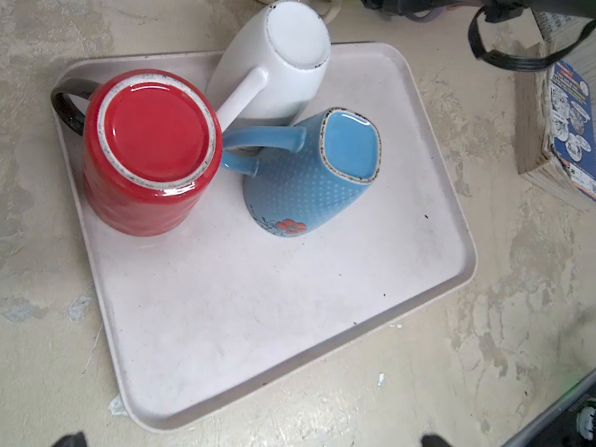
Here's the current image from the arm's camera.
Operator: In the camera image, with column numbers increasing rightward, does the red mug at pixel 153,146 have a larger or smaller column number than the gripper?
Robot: Smaller.
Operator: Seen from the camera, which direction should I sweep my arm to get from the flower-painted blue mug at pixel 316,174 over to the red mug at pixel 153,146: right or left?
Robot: Left.
